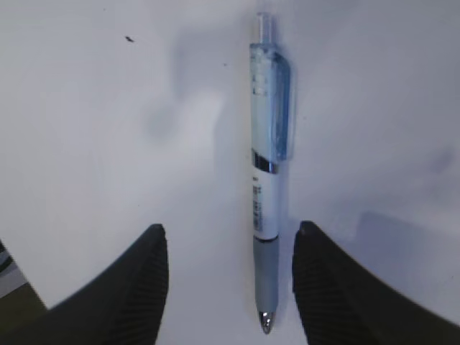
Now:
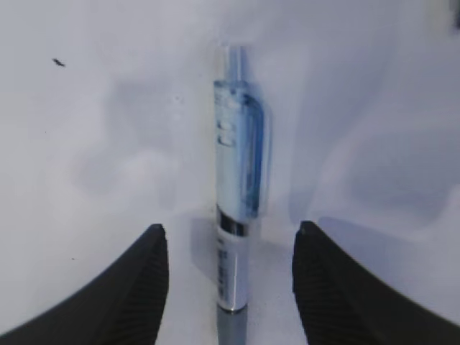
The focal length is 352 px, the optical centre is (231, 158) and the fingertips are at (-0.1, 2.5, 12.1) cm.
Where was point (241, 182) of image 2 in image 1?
[271, 127]
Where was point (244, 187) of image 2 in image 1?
[274, 133]
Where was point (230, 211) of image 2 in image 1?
[262, 152]
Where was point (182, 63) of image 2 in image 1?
[225, 32]
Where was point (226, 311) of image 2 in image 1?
[260, 241]
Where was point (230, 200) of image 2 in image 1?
[262, 142]
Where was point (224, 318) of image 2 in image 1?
[259, 247]
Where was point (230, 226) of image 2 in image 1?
[263, 164]
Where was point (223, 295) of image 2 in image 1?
[258, 226]
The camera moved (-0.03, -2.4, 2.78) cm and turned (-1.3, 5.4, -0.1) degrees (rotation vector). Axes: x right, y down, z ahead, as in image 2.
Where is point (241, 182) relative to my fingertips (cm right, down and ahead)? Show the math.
Match in image 1: (271, 127)
Lens distortion: small
With the camera's turn undone = (271, 127) rotated by (1.3, -5.4, 0.1) degrees = (238, 119)
Shift in y = 119 - 182 = -63 px
Pixels from centre = 119 - 158 = -39 px
Depth = (focal length * move down - pixels from centre * move ahead) / shift = (352 * (-2.4) - (-39) * 2.78) / (-63) = (-844.8 - (-108.42)) / (-63) = -736.38 / (-63) = 11.7 cm
Right of the camera = (x - centre x) * depth / focal length = (241 - 231) * 11.7 / 352 = 0.3 cm
Down from the camera = (y - centre y) * depth / focal length = (182 - 158) * 11.7 / 352 = 0.8 cm
Offset = (right, down, depth) - fingertips = (0.3, 0.8, 11.7) - (-0.1, 2.5, 12.1) = (0.4, -1.7, -0.4) cm
Between the fingers? maybe
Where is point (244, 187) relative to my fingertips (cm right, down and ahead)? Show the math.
Match in image 1: (274, 133)
Lens distortion: small
With the camera's turn undone = (274, 133) rotated by (1.3, -5.4, 0.1) degrees = (241, 125)
Shift in y = 125 - 187 = -62 px
Pixels from centre = 125 - 158 = -33 px
Depth = (focal length * move down - pixels from centre * move ahead) / shift = (352 * (-2.4) - (-33) * 2.78) / (-62) = (-844.8 - (-91.74)) / (-62) = -753.06 / (-62) = 12.1 cm
Right of the camera = (x - centre x) * depth / focal length = (244 - 231) * 12.1 / 352 = 0.4 cm
Down from the camera = (y - centre y) * depth / focal length = (187 - 158) * 12.1 / 352 = 1.0 cm
Offset = (right, down, depth) - fingertips = (0.4, 1.0, 12.1) - (-0.1, 2.5, 12.1) = (0.5, -1.5, 0.0) cm
Between the fingers? maybe
